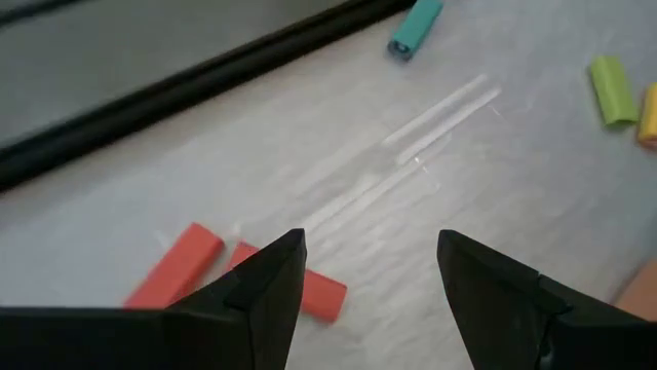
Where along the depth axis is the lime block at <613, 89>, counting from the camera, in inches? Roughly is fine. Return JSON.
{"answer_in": 12}
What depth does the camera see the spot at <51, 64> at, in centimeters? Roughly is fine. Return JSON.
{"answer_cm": 25}
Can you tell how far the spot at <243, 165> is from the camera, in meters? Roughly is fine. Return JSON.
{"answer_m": 0.25}
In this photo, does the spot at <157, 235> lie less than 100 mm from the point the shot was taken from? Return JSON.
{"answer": false}
